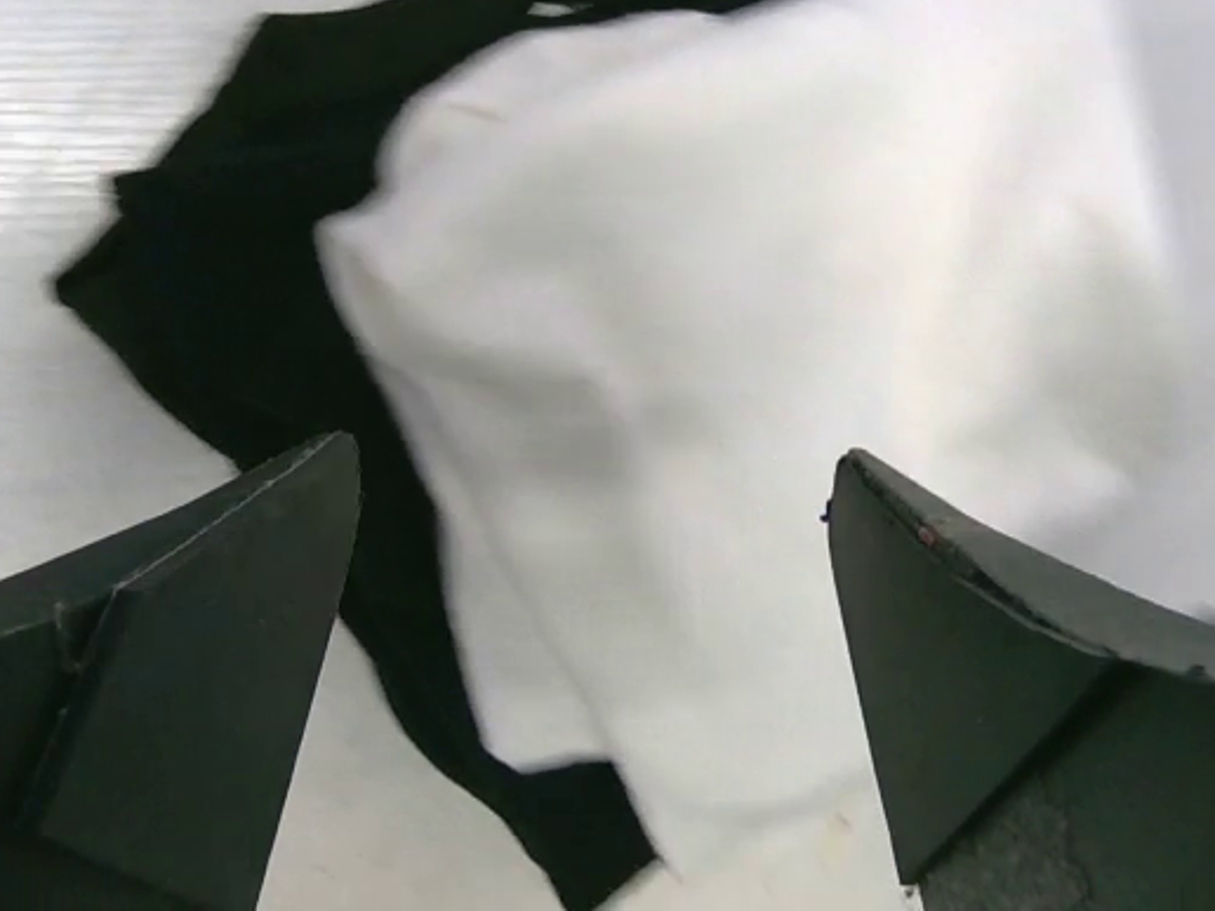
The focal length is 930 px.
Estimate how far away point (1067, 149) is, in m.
0.252
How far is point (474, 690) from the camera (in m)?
0.254
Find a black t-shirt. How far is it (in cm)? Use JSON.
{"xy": [198, 288], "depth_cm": 21.0}
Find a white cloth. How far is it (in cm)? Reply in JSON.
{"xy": [676, 257], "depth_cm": 21.3}
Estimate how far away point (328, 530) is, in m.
0.135
